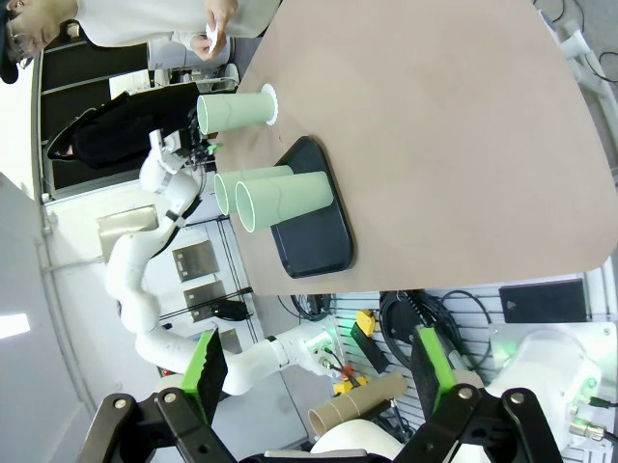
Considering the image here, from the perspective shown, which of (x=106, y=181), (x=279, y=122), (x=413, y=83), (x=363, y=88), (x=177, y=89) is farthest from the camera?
(x=106, y=181)

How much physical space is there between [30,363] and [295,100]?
3257mm

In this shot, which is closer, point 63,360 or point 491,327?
point 491,327

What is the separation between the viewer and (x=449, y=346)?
23.84 inches

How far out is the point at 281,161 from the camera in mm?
742

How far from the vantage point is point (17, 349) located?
2097 mm

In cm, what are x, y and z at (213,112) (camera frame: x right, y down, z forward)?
(-19.7, -26.1, 66.0)

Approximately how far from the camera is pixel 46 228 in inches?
137.54

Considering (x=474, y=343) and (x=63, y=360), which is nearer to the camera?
(x=474, y=343)

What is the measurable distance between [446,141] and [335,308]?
747mm

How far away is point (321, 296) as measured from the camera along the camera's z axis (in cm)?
107.5

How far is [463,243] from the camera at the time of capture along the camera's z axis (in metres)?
0.395

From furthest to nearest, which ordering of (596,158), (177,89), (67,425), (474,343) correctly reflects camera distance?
(67,425)
(177,89)
(474,343)
(596,158)

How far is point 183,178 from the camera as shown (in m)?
0.947

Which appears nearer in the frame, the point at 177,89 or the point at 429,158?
the point at 429,158

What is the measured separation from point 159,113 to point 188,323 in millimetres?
2757

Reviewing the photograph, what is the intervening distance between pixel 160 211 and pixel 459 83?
4425 mm

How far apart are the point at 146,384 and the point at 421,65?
4513 millimetres

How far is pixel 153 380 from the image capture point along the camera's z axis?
12.516 ft

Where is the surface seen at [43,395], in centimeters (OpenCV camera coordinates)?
(-242.3, 141.3, 227.4)

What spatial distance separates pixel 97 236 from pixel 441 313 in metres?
4.338

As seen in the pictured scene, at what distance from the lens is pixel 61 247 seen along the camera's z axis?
359.9 centimetres

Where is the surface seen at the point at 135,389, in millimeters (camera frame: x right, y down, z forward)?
(-2177, 1851, 3700)
